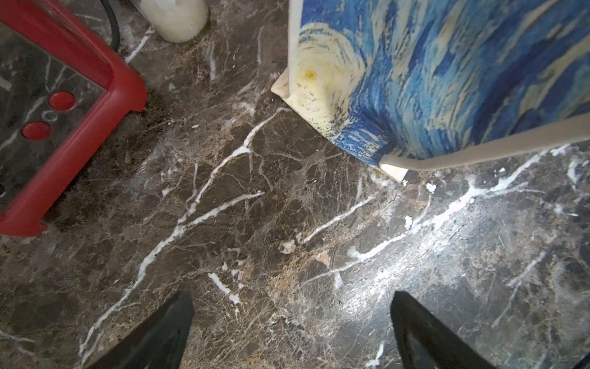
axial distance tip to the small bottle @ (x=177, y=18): 19 cm
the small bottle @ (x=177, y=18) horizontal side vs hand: left
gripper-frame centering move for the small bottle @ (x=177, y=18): left: 11 cm and up: 13 cm
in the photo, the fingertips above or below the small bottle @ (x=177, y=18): below
